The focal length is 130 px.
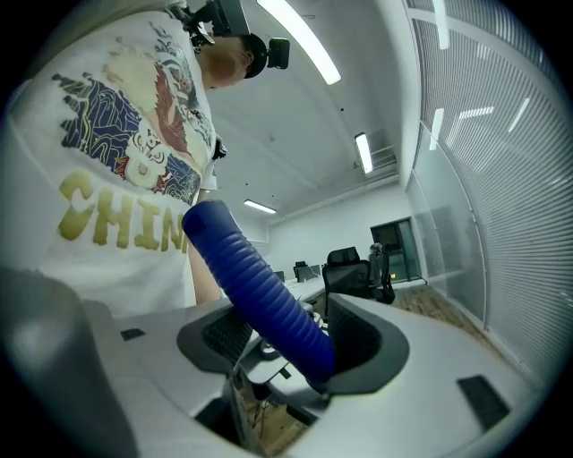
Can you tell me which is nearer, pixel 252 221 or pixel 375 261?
pixel 375 261

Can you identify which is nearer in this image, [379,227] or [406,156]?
[406,156]

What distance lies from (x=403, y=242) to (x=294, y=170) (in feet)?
12.162

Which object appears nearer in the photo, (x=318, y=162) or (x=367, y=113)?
(x=367, y=113)

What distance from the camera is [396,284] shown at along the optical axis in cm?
304.7

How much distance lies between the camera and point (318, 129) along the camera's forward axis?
248.0 centimetres

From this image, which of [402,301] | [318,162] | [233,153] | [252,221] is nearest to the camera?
[402,301]

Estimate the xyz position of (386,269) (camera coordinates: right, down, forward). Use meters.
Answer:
(1.349, 0.580, 1.615)

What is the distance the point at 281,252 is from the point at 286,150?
3.592 metres

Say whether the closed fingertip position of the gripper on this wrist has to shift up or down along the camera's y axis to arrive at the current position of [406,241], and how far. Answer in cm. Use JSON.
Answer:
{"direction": "down", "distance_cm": 32.9}

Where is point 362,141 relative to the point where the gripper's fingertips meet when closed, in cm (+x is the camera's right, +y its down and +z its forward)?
(126.2, -156.1, 184.3)

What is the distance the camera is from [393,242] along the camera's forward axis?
3.286 metres

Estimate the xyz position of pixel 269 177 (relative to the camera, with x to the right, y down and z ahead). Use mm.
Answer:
(-578, -1474, 3753)

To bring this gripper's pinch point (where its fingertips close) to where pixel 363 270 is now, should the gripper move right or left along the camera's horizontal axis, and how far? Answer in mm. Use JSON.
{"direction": "right", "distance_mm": 729}

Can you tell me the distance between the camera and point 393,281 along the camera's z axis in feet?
10.486

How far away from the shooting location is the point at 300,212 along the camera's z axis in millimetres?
4819

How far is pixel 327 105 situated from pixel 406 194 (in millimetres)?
3061

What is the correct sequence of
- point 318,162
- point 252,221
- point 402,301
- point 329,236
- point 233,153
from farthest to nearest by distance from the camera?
point 252,221 → point 329,236 → point 318,162 → point 233,153 → point 402,301

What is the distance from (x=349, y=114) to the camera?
7.048ft

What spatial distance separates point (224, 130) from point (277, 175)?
185.2cm

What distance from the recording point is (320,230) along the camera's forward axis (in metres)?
4.416

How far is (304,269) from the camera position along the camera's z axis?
92.67 inches

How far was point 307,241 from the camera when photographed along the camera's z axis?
4.626 m

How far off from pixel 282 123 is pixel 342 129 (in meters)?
1.324

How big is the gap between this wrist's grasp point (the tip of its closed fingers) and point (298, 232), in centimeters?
478.7

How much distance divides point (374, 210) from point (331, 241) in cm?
160.5

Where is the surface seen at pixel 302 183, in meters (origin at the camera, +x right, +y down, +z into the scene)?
(0.392, -1.423, 4.178)
